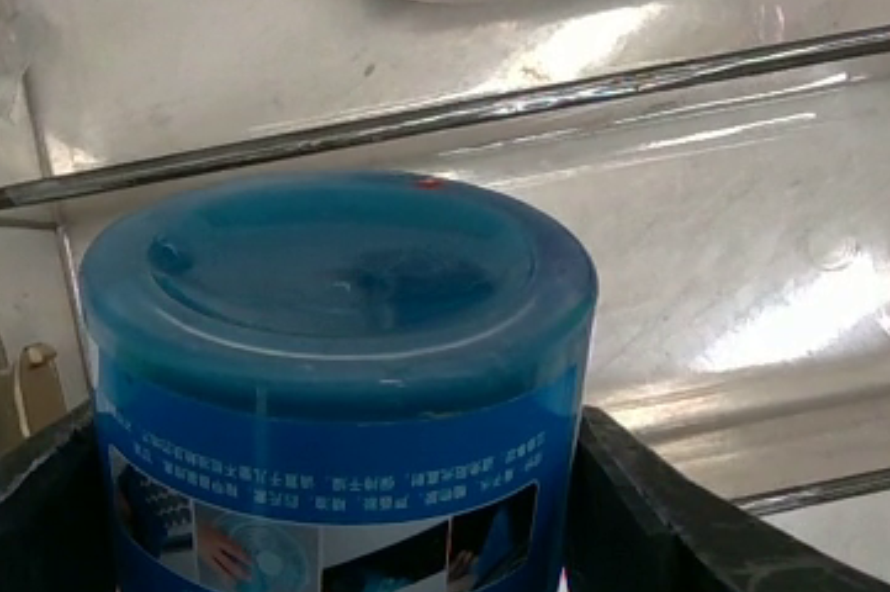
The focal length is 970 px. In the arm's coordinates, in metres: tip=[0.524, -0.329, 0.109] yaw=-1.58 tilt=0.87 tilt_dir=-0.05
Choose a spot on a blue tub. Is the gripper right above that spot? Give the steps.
Blue tub: at (338, 460)
Spot straight below the gripper: (346, 426)
Error right in the image ≈ -0.001 m
Error up in the image ≈ 0.004 m
Image right, in the arm's axes = (cos(yaw), sin(yaw)) = (cos(-1.58), sin(-1.58)) = (-0.009, -1.000)
Image up, in the arm's axes = (-sin(yaw), cos(yaw)) = (1.000, -0.009)
Move = error right · image right + error up · image up = -0.001 · (-0.009, -1.000) + 0.004 · (1.000, -0.009) = (0.004, 0.001) m
Goal = tip + move = (0.524, -0.329) + (0.004, 0.001) = (0.528, -0.328) m
Distance to move = √(0.004² + 0.001²) = 0.004 m
Lined up (within 0.02 m)? 0.004 < 0.02, so yes
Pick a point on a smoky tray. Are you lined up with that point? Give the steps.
Smoky tray: at (795, 336)
Spot straight below the gripper: (346, 426)
Error right in the image ≈ 0.109 m
Error up in the image ≈ 0.011 m
Image right, in the arm's axes = (cos(yaw), sin(yaw)) = (cos(-1.58), sin(-1.58)) = (-0.009, -1.000)
Image up, in the arm's axes = (-sin(yaw), cos(yaw)) = (1.000, -0.009)
Move = error right · image right + error up · image up = 0.109 · (-0.009, -1.000) + 0.011 · (1.000, -0.009) = (0.010, -0.109) m
Goal = tip + move = (0.524, -0.329) + (0.010, -0.109) = (0.534, -0.438) m
Distance to move = √(0.010² + (-0.109)²) = 0.109 m
Lined up (within 0.02 m)? 0.109 ≥ 0.02, so no
